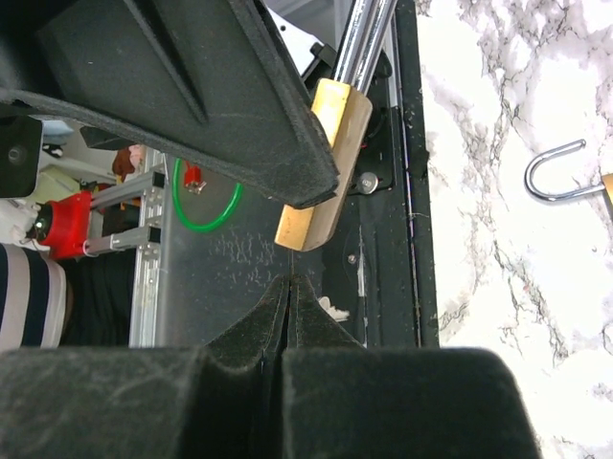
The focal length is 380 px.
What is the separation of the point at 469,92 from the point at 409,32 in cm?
13.5

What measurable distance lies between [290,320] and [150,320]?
713 millimetres

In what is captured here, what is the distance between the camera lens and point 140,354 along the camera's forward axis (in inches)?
1.36

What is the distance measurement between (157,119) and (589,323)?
1.309ft

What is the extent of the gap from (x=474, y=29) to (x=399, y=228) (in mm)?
256

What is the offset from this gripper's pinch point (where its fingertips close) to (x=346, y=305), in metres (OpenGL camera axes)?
(0.054, -0.076, -0.335)

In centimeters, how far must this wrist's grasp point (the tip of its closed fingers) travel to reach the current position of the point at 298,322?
5.7

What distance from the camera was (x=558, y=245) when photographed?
363mm

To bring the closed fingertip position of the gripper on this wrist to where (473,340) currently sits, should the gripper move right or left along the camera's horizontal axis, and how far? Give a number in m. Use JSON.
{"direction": "right", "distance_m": 0.179}

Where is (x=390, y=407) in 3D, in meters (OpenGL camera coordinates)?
(0.007, -0.014, -0.031)

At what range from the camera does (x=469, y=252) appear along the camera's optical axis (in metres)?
0.410

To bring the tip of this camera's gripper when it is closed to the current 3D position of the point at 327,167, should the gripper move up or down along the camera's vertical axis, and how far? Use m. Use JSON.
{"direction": "up", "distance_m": 0.035}

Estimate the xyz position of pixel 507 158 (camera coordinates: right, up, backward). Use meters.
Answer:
(0.214, 0.080, -0.404)

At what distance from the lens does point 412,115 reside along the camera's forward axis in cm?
49.2

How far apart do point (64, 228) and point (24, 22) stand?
93.0cm

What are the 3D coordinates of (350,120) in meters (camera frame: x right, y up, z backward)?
(0.011, 0.028, -0.097)

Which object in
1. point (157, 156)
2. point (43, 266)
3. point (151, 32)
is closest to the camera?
point (151, 32)

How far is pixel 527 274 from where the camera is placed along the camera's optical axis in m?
0.374

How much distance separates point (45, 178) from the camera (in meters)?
1.780

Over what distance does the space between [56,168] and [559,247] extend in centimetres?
209.2

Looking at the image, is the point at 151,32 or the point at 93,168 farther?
the point at 93,168

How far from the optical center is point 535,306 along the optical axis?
36.6 cm

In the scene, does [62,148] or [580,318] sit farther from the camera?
[62,148]

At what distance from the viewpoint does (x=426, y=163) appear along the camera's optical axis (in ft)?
1.525

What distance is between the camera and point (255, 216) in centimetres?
60.5

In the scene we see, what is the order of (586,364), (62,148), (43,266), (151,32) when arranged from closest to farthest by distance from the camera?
1. (151,32)
2. (586,364)
3. (43,266)
4. (62,148)

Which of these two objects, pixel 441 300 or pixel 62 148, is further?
pixel 62 148
